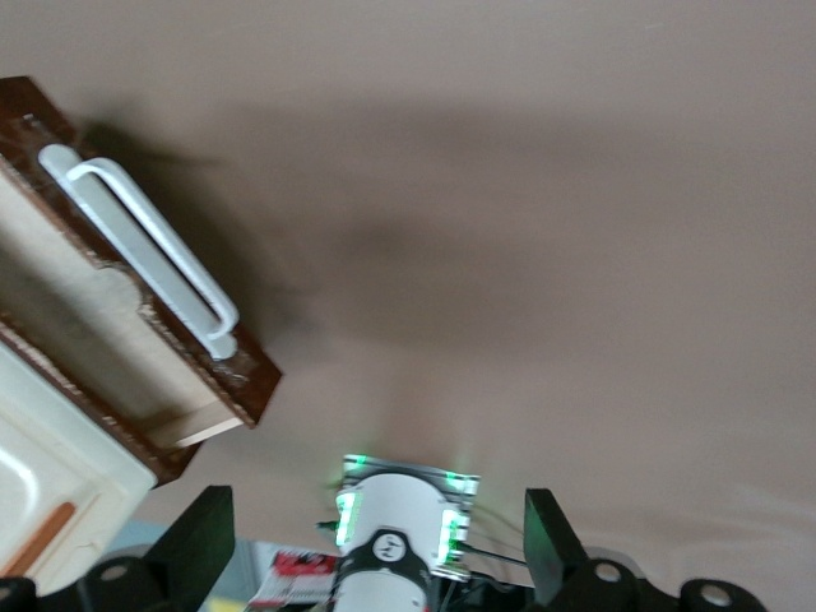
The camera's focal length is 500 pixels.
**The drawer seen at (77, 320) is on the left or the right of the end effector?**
left

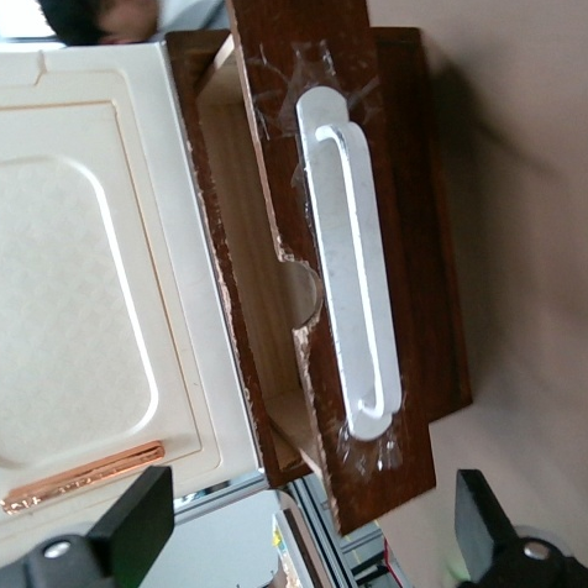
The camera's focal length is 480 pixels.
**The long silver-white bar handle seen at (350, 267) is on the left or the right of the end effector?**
right

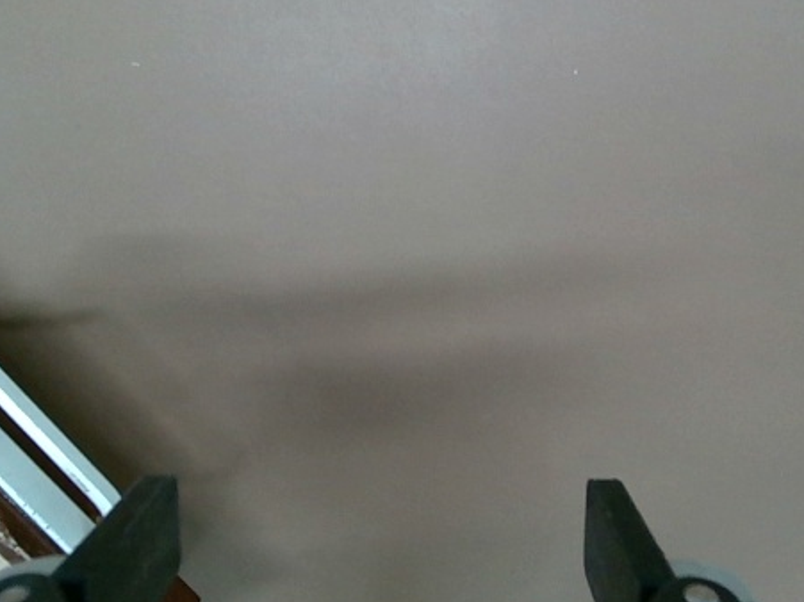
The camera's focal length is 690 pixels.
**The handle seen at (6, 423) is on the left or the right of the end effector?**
left

